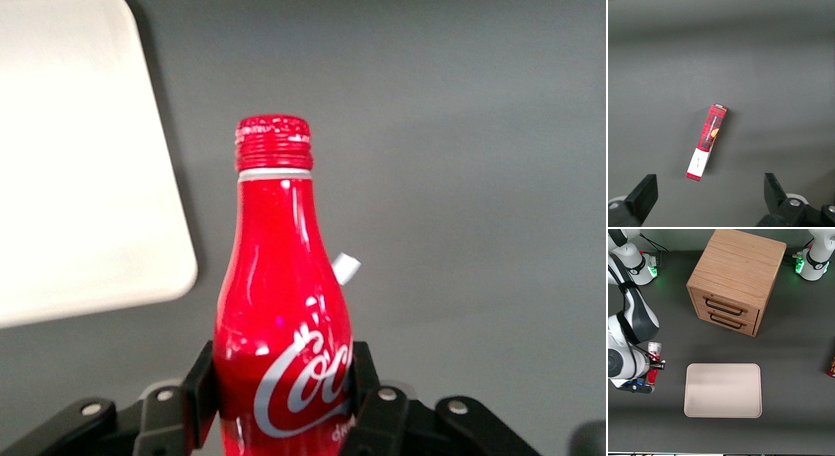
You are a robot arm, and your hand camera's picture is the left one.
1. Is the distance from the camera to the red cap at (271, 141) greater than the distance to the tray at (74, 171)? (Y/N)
N
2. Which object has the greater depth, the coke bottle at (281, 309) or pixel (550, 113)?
Farther: pixel (550, 113)
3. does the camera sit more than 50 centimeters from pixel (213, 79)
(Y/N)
N
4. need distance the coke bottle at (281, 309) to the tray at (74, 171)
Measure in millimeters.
286 millimeters or so.
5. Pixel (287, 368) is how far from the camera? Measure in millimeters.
I'd estimate 119 millimeters.
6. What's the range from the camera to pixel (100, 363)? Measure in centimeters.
Roughly 38.8 centimeters.
